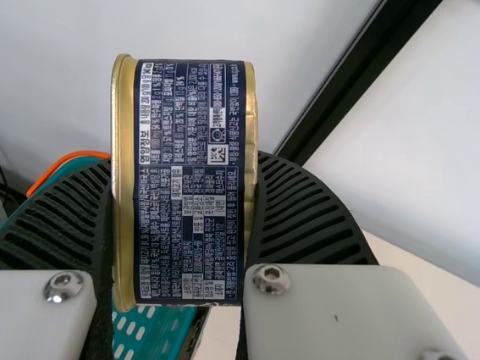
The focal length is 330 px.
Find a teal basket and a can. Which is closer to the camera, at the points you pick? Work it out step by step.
Teal basket: at (140, 340), depth ≈ 54.4 cm
Can: at (185, 121), depth ≈ 10.6 cm
Depths: 10.6 < 54.4
Answer: can
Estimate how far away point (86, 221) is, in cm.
9.4
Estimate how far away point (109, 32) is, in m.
0.513
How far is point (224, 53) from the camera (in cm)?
46.9
